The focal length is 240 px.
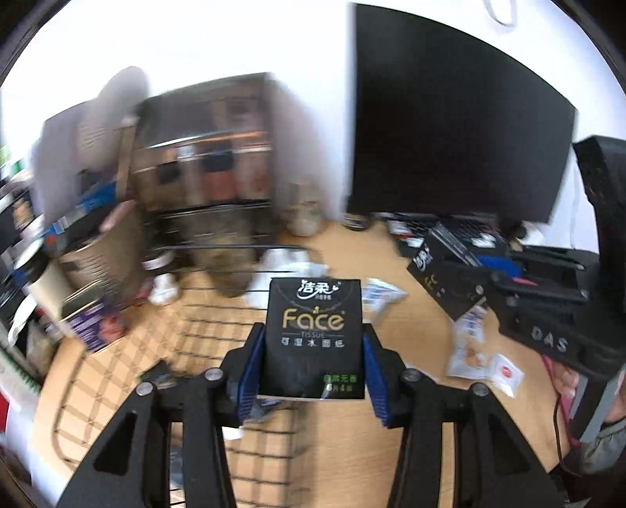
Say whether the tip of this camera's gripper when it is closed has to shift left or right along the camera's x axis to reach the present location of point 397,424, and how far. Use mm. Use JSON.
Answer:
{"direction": "right", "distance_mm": 28}

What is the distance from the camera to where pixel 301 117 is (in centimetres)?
39.5

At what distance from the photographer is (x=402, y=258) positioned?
425mm

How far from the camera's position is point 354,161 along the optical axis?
30.8 cm

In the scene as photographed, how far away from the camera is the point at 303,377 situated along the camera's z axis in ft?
0.31

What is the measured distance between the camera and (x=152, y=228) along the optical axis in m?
0.32

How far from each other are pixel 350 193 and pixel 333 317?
0.890ft

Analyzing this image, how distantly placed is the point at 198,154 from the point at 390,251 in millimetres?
374

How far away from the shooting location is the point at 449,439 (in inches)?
6.99

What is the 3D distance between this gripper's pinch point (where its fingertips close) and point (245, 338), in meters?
0.20

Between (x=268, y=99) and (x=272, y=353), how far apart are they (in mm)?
352

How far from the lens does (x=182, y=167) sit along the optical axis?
0.992ft

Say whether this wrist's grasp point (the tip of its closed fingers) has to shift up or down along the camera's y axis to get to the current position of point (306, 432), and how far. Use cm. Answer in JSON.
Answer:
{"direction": "down", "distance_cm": 13.7}

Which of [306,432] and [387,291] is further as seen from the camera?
[387,291]

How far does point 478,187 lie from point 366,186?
0.695 ft

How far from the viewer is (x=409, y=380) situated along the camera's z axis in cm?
7.1

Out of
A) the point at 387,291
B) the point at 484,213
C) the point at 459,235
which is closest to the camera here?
the point at 387,291

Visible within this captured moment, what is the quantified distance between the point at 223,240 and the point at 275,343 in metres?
0.21

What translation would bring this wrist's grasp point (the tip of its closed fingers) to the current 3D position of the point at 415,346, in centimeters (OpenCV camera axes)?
(13.9, 7.0, 15.1)

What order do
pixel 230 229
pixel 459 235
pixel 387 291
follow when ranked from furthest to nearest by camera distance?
pixel 459 235, pixel 387 291, pixel 230 229

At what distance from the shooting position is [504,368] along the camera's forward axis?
0.746ft

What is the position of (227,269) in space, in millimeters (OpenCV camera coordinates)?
(-115, 5, 318)

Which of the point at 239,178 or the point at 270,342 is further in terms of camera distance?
the point at 239,178

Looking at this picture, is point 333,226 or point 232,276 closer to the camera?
point 232,276

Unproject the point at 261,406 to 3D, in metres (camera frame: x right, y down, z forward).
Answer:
(-0.043, 0.126, 0.185)

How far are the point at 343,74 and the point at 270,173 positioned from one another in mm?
253

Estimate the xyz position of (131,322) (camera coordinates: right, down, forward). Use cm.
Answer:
(-29.0, 9.2, 30.3)
